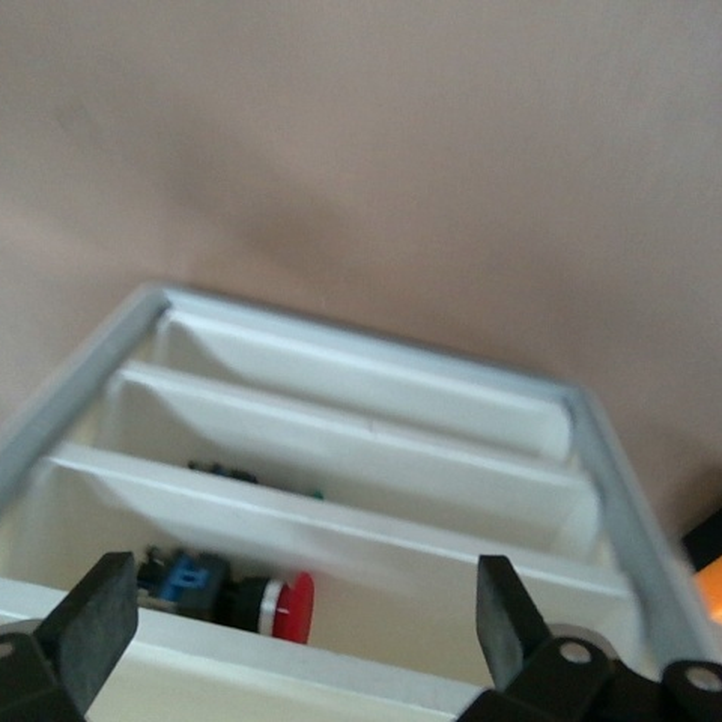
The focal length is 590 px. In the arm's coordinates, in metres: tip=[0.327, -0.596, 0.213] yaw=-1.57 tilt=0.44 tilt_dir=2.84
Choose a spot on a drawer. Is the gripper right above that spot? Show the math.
Drawer: at (354, 339)
Spot straight below the gripper: (374, 293)
Gap right in the picture ≈ -0.011 m
Gap up in the picture ≈ -0.024 m
Picture right, in the arm's axes = (cos(yaw), sin(yaw)) = (cos(-1.57), sin(-1.57)) = (0.001, -1.000)
Picture up, in the arm's axes = (-sin(yaw), cos(yaw)) = (1.000, 0.001)
Move = gap right × picture right + gap up × picture up = -0.011 × (0.001, -1.000) + (-0.024) × (1.000, 0.001) = (-0.024, 0.011) m
New position = tip + move = (0.327, -0.596) + (-0.024, 0.011) = (0.303, -0.585) m
Distance to move = √((-0.024)² + 0.011²) = 0.026 m
Lined up (within 0.02 m)? 0.026 ≥ 0.02, so no
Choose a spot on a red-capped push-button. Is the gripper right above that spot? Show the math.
Red-capped push-button: at (251, 597)
Spot straight below the gripper: (374, 293)
Gap right in the picture ≈ -0.037 m
Gap up in the picture ≈ -0.072 m
Picture right, in the arm's axes = (cos(yaw), sin(yaw)) = (cos(-1.57), sin(-1.57)) = (0.001, -1.000)
Picture up, in the arm's axes = (-sin(yaw), cos(yaw)) = (1.000, 0.001)
Move = gap right × picture right + gap up × picture up = -0.037 × (0.001, -1.000) + (-0.072) × (1.000, 0.001) = (-0.072, 0.037) m
New position = tip + move = (0.327, -0.596) + (-0.072, 0.037) = (0.255, -0.559) m
Distance to move = √((-0.072)² + 0.037²) = 0.081 m
Lined up (within 0.02 m)? 0.081 ≥ 0.02, so no
